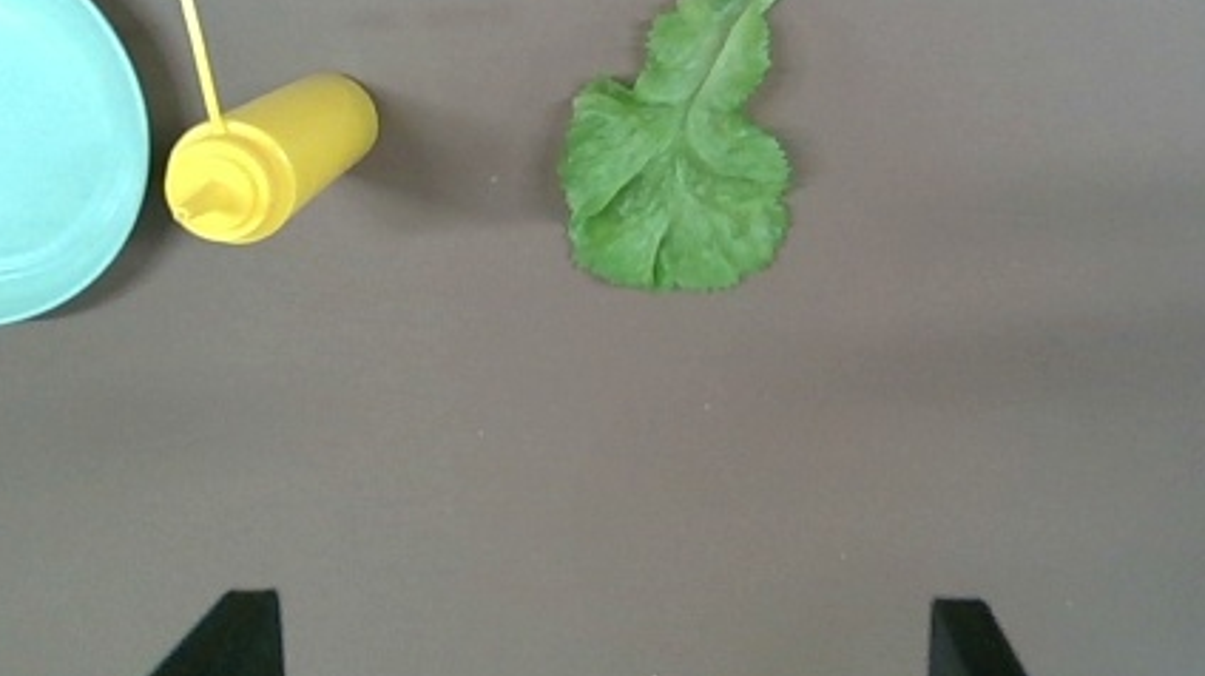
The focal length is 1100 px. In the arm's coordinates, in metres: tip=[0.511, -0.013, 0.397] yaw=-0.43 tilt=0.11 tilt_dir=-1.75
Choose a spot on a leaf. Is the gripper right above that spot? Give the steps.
Leaf: at (672, 177)
Spot straight below the gripper: (636, 172)
Gap right in the picture ≈ 0.018 m
Gap up in the picture ≈ -0.003 m
Picture right, in the arm's axes = (cos(yaw), sin(yaw)) = (cos(-0.43), sin(-0.43)) = (0.909, -0.417)
Picture up, in the arm's axes = (-sin(yaw), cos(yaw)) = (0.417, 0.909)
Move = gap right · picture right + gap up · picture up = 0.018 · (0.909, -0.417) + (-0.003) · (0.417, 0.909) = (0.015, -0.010) m
Target = tip + move = (0.511, -0.013) + (0.015, -0.010) = (0.526, -0.023) m
Distance to move = √(0.015² + (-0.010)²) = 0.018 m
Lined up (within 0.02 m)? 0.018 < 0.02, so yes
